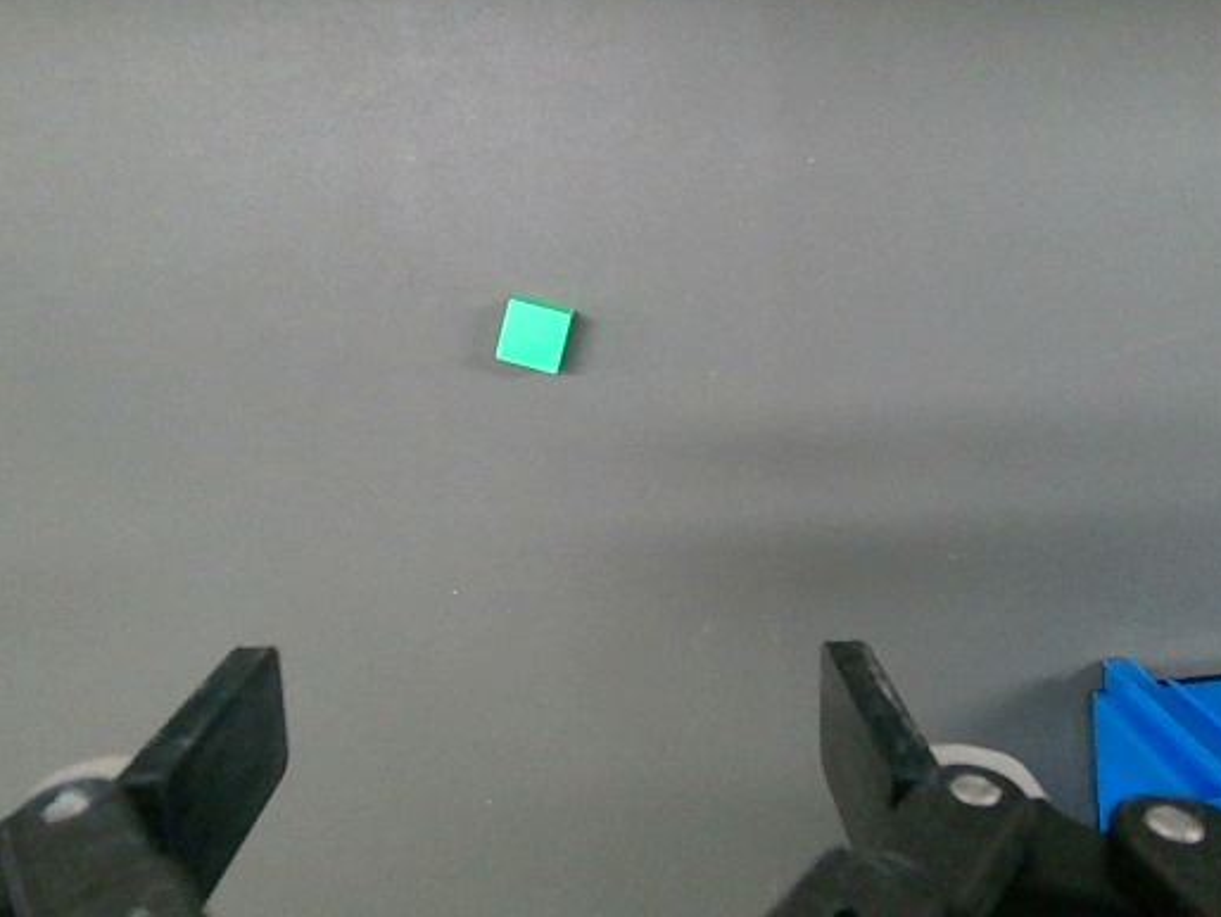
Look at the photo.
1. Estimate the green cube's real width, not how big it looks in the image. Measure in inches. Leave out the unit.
1.5
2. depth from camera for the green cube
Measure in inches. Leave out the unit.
20.9
